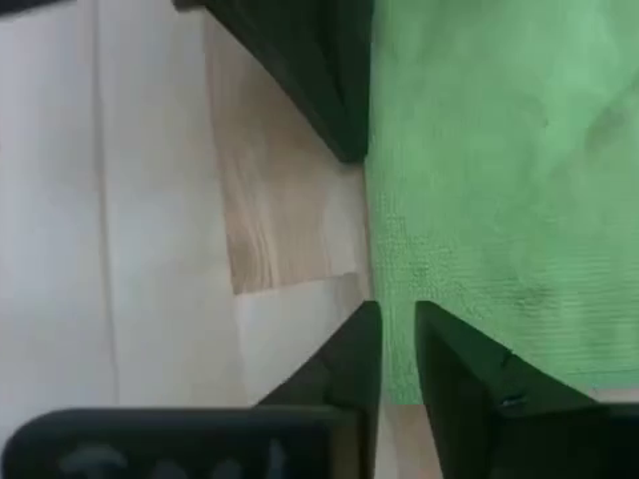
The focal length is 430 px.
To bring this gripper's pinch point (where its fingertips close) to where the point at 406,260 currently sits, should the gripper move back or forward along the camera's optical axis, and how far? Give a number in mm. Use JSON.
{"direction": "forward", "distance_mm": 37}

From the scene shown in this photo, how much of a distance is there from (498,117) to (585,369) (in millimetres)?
90

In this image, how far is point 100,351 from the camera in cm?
15.3

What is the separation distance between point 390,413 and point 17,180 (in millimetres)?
163

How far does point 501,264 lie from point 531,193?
2.7cm

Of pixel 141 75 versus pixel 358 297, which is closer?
pixel 358 297

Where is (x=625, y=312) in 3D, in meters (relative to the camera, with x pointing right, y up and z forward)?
(0.098, -0.023, 0.130)

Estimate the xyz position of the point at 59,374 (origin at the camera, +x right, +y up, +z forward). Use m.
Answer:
(-0.088, -0.046, 0.154)

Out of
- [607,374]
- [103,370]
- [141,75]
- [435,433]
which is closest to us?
[435,433]

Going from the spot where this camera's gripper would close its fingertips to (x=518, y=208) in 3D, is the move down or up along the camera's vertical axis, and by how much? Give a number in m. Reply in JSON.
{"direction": "up", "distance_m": 0.030}

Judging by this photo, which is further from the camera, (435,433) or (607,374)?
(607,374)

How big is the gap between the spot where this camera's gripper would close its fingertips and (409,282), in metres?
0.037

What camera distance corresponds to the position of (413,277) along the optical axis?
143 millimetres

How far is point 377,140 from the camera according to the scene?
0.157m

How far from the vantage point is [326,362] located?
7.1cm

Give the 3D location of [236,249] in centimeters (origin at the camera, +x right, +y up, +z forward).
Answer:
(-2.9, -0.4, 15.5)

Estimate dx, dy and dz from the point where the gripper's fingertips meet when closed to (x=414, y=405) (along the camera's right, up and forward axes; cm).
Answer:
(1.1, -3.3, 2.6)

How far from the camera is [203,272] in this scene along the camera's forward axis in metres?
0.155

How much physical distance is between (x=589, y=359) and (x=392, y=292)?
65 millimetres

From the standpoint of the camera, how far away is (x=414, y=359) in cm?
13.7

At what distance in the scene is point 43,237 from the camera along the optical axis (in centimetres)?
16.7

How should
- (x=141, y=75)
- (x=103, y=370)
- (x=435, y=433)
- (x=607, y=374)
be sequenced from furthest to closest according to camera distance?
(x=141, y=75) > (x=103, y=370) > (x=607, y=374) > (x=435, y=433)

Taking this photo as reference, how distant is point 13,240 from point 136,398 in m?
0.077

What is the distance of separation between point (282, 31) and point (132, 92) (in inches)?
3.27

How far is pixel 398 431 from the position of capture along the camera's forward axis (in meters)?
0.133

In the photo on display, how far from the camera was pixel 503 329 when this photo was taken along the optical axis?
0.135m

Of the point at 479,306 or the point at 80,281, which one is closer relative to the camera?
the point at 479,306
